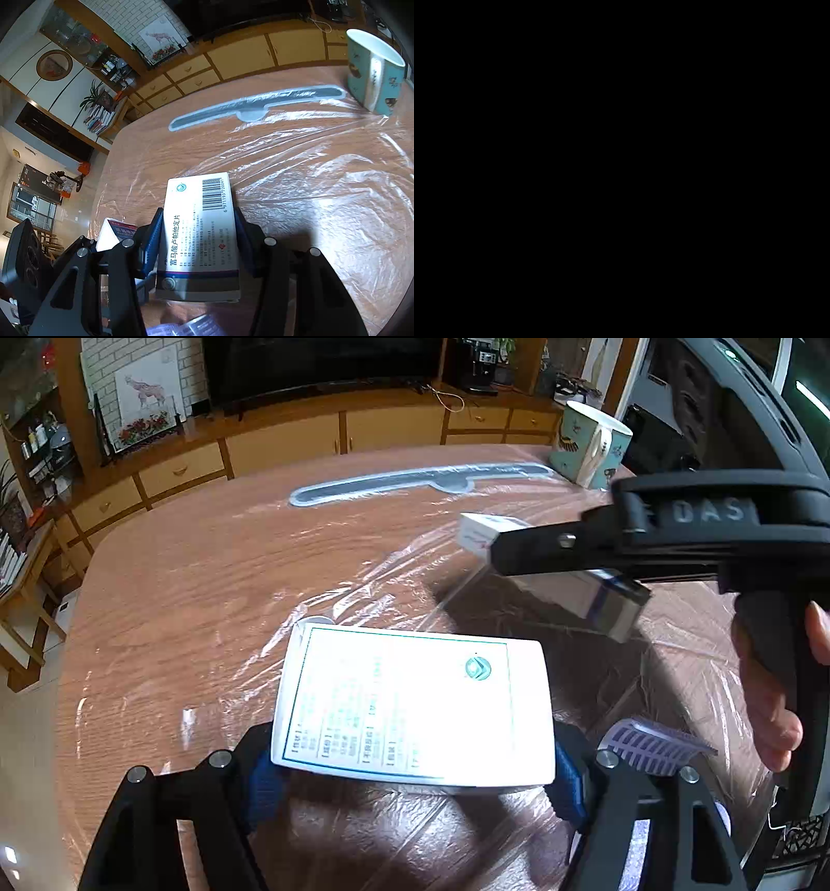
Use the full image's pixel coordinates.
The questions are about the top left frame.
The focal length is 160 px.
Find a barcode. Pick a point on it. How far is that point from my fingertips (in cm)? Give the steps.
Where the fingertips would meet: at (201, 218), depth ≈ 12.9 cm
Barcode: at (211, 194), depth ≈ 11.4 cm
Forward = object depth - fingertip depth = 11.4 - 12.9 = -1.5 cm
Right of the fingertips ≈ 0.8 cm
Down from the fingertips ≈ -2.2 cm
Straight-line distance = √(forward² + right² + down²) = √((-1.5)² + 0.8² + (-2.2)²) = 2.8 cm
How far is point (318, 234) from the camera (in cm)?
9.5
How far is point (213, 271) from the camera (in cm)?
7.9
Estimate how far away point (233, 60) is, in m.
1.176
